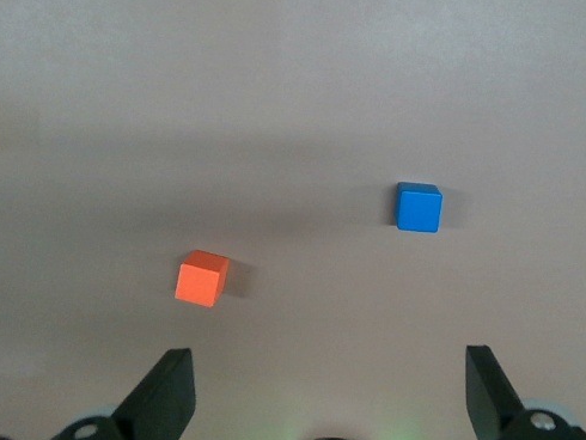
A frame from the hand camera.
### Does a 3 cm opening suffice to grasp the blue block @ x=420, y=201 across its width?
No

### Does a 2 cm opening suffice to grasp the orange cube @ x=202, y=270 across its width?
No

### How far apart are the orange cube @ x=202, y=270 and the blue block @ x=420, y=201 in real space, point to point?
About 282 mm.

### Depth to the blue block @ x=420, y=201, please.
551 mm, roughly.

